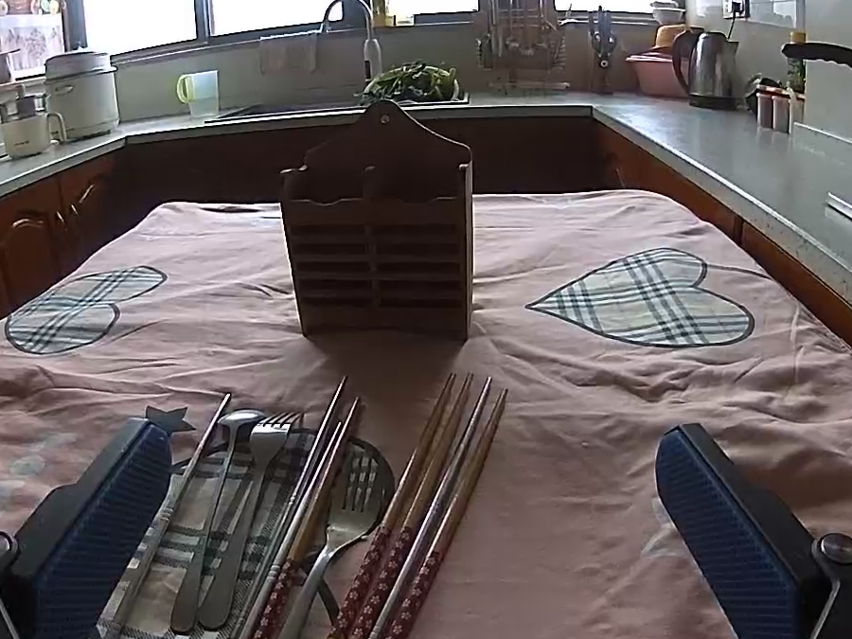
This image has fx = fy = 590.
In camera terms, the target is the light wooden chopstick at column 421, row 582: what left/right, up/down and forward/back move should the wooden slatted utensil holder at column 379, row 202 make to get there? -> right 2.9 centimeters, down 19.0 centimeters, back 20.4 centimeters
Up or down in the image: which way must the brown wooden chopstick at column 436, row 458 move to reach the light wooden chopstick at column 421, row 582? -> down
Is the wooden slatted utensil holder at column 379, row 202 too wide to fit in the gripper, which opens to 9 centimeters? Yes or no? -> yes
